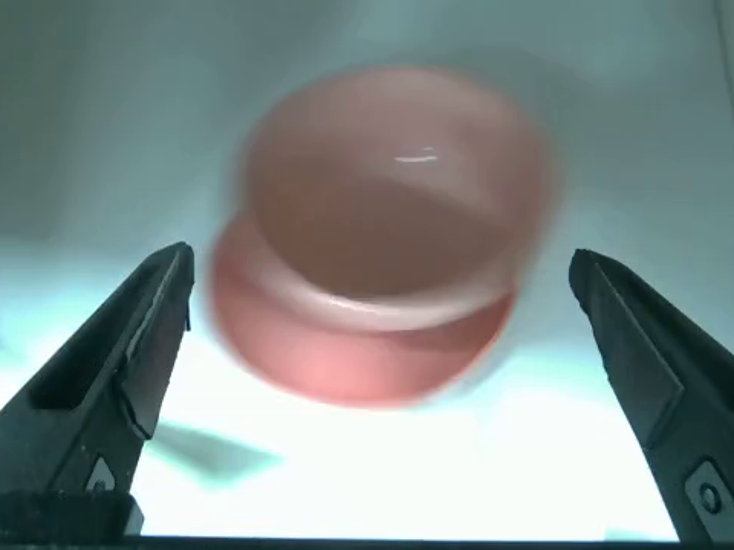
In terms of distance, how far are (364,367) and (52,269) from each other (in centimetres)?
21.9

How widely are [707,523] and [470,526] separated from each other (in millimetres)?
151

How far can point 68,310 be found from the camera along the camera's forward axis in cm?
29.9

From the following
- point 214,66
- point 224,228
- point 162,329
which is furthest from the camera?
point 214,66

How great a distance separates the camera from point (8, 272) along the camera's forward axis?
0.319 meters

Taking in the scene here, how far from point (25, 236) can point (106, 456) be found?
33.1cm

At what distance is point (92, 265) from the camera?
0.318 m

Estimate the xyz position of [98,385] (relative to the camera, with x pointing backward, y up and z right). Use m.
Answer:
(-0.077, -0.018, -0.043)

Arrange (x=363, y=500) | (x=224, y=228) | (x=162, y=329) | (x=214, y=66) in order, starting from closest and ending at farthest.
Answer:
(x=162, y=329), (x=363, y=500), (x=224, y=228), (x=214, y=66)

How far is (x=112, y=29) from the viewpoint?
1.473 feet

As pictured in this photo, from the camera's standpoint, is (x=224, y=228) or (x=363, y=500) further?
(x=224, y=228)

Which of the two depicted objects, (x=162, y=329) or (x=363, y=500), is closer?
(x=162, y=329)

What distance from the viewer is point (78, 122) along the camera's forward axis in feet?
1.300

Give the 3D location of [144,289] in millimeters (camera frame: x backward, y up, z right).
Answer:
(-100, -3, -46)

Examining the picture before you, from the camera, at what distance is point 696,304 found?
0.902ft

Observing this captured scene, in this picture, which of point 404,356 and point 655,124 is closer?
point 404,356

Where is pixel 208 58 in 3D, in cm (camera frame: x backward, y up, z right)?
(-43.9, 19.3, -14.2)

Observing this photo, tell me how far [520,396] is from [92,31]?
48.3 centimetres

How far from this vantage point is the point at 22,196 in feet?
1.174

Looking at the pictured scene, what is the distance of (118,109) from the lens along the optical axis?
1.326ft

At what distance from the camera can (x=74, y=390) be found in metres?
0.078

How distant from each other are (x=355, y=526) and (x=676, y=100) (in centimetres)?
37.0

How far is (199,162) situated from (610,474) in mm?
326
